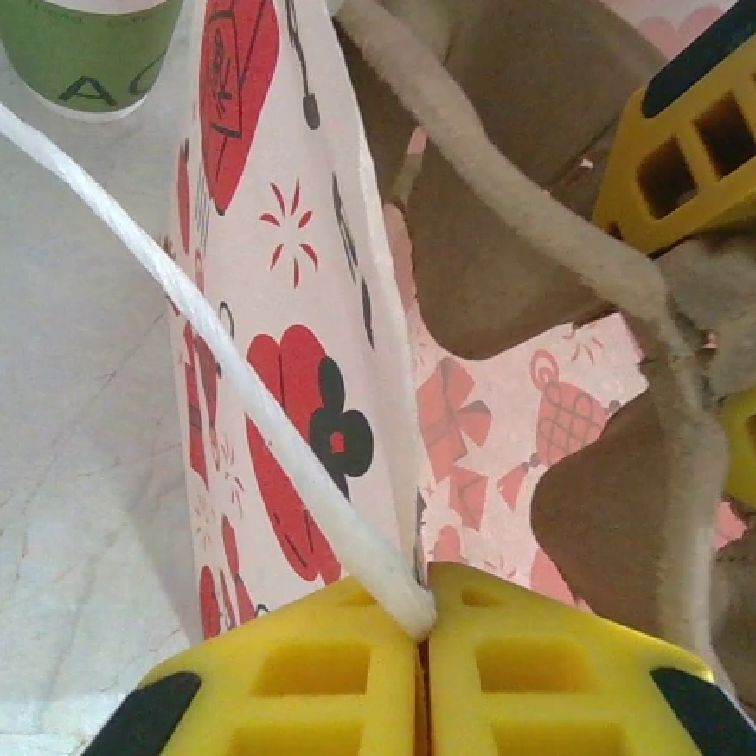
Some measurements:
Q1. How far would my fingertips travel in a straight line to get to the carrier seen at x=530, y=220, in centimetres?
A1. 5.3 cm

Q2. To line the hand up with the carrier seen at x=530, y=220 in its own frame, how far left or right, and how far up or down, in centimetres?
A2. right by 1.3 cm / up by 4.9 cm

